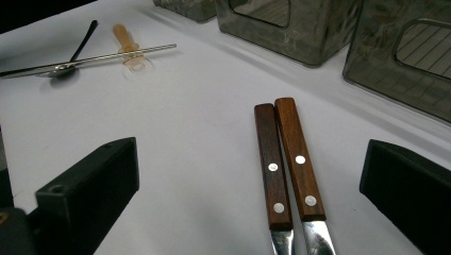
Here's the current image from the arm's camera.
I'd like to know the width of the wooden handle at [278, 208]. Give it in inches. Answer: 0.5
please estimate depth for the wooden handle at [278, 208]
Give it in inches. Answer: 5.0
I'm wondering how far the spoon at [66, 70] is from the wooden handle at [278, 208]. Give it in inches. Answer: 11.5
